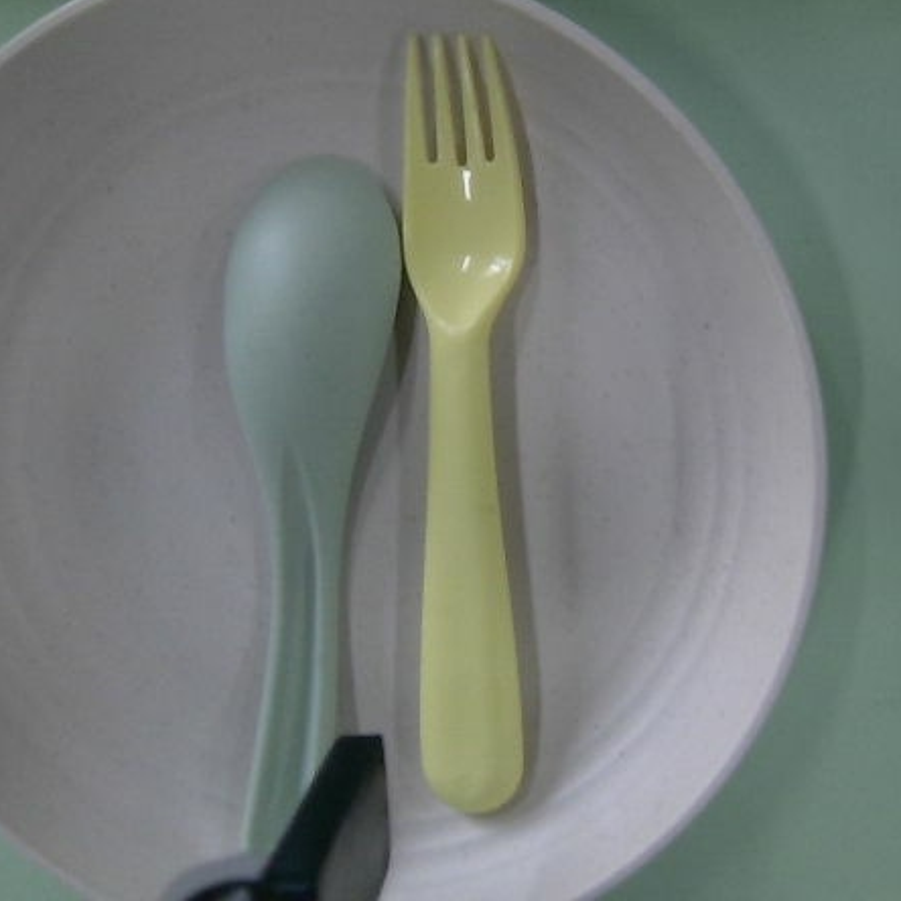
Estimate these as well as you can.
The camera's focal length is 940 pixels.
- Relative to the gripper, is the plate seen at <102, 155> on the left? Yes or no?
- yes
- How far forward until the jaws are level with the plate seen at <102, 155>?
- 4.3 cm more.
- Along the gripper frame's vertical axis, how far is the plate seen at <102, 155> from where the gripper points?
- You'd move 10.8 cm up.
